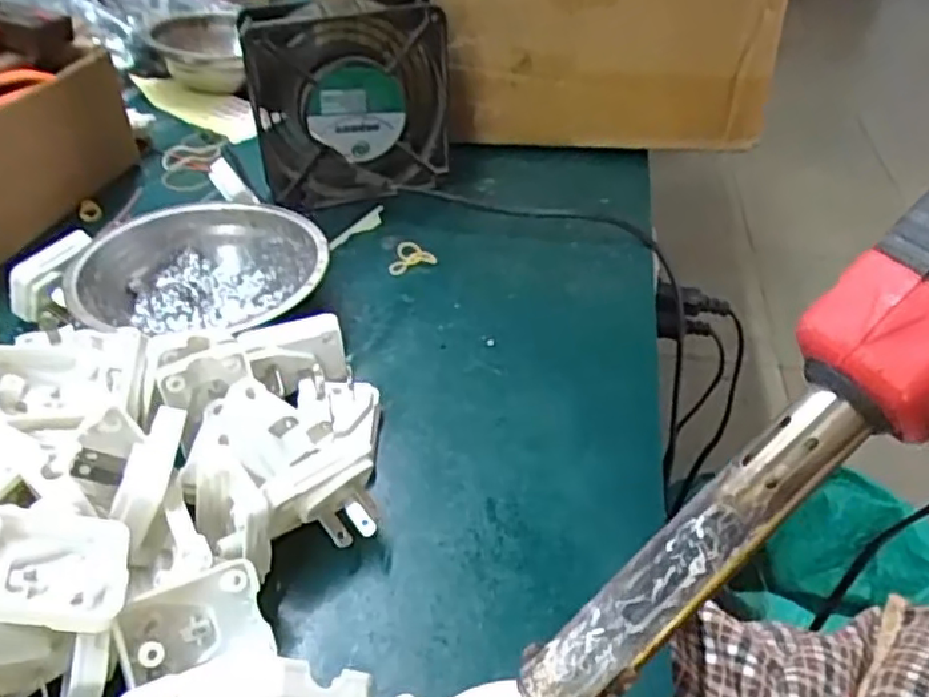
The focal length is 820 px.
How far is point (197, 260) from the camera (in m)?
0.41
